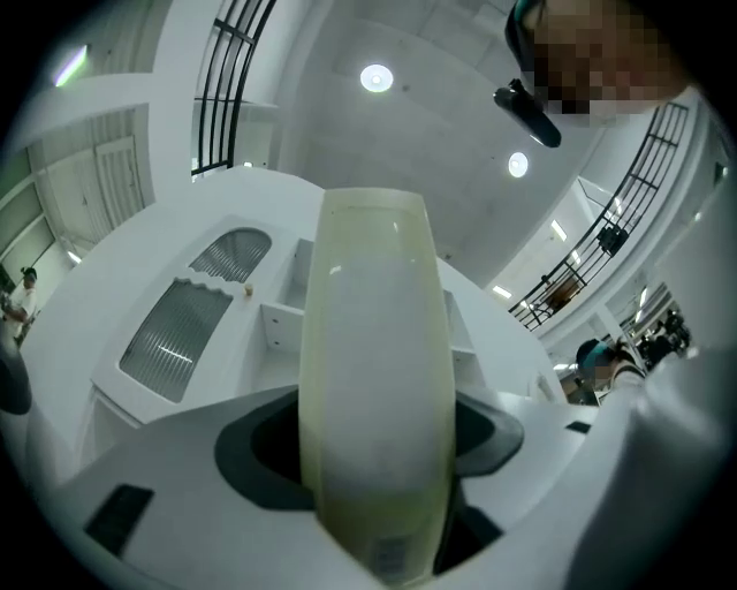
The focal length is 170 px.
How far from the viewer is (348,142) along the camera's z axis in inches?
103.97

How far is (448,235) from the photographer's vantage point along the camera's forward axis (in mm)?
3686

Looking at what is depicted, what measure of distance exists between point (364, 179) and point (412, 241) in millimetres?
3835

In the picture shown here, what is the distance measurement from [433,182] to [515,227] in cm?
222.3

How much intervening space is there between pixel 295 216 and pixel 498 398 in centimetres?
135.4

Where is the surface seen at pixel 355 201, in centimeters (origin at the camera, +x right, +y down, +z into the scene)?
(-0.9, -6.2, 10.5)

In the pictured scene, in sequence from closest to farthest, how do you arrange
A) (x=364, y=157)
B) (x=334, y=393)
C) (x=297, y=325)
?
(x=334, y=393) < (x=297, y=325) < (x=364, y=157)

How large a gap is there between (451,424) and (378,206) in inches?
5.09

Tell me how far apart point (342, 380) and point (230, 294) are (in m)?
0.39

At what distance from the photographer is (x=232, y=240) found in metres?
0.44

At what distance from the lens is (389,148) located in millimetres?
2666

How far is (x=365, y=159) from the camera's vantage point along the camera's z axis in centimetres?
286.0

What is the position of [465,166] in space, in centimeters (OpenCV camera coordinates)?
(187.9, -252.9, 268.2)

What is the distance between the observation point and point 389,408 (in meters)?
0.07

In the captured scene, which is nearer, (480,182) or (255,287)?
(255,287)

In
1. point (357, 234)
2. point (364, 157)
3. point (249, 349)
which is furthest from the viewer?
point (364, 157)

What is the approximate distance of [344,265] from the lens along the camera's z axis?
3.63 inches

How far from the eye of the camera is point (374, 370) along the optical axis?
0.250ft

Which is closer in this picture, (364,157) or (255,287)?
(255,287)

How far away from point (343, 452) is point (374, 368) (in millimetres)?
41

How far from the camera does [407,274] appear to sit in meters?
0.09

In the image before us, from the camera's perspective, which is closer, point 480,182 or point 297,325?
point 297,325

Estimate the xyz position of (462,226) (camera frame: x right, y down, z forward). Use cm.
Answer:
(209.4, -156.9, 350.8)
